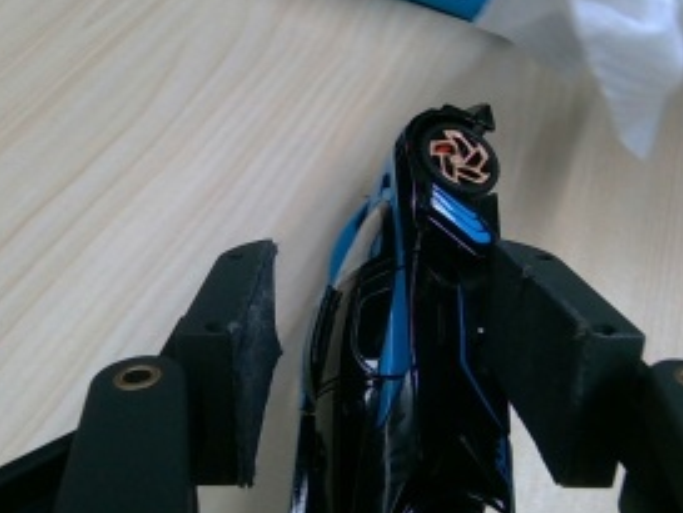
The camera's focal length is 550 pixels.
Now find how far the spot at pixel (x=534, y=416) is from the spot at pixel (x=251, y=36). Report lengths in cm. 22.5 centimeters.
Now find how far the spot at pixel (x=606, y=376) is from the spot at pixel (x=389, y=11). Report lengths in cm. 24.1 centimeters.
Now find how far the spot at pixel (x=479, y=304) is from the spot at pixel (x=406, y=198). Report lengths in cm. 2.5 centimeters.
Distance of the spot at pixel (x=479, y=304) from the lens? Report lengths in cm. 9.8 centimeters.
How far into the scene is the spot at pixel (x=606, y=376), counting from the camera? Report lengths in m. 0.071 meters.
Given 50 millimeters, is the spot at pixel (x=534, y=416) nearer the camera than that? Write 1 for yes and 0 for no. 0
